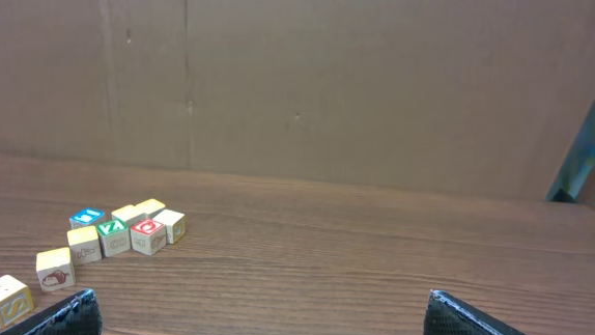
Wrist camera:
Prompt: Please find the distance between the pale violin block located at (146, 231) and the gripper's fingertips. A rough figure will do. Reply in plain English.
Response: I'd put it at 331 mm.

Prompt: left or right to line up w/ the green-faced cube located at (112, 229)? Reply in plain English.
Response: Left, I think.

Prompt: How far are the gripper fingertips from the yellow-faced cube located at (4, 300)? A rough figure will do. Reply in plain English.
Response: Distance is 307 mm.

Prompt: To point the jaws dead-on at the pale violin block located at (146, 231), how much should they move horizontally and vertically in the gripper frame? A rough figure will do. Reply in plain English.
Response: Shift 136 mm to the left and 143 mm down.

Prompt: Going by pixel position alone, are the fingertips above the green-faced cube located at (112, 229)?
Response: No.

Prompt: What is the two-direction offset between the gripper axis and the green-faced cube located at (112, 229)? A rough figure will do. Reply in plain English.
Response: The sideways and vertical offset from the gripper's axis to the green-faced cube located at (112, 229) is 177 mm to the left and 141 mm down.

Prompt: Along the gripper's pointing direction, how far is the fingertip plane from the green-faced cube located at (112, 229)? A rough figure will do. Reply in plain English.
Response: Still 266 mm.

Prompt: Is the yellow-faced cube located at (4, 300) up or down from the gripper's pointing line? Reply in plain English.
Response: Shift down.

